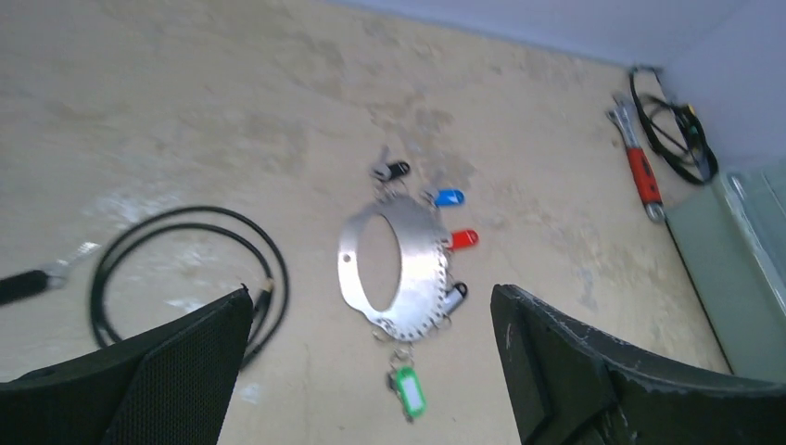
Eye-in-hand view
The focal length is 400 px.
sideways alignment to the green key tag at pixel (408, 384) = right: 0.7 inches
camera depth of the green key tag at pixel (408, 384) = 15.6 inches
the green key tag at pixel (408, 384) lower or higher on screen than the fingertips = lower
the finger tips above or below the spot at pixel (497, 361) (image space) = above
